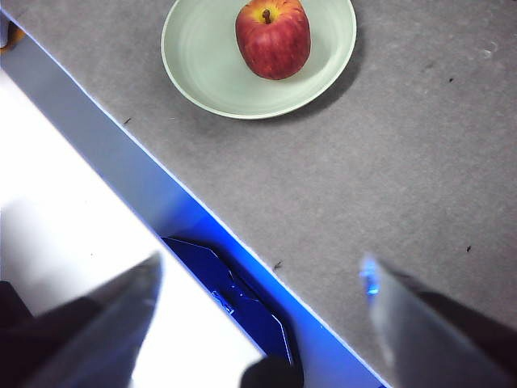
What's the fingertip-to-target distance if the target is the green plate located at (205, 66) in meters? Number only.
0.313
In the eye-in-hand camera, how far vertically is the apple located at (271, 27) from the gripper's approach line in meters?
0.091 up
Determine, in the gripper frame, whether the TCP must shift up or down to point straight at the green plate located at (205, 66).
up
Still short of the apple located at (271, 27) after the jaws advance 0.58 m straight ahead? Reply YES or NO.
NO
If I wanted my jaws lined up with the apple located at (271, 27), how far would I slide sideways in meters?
0.007 right
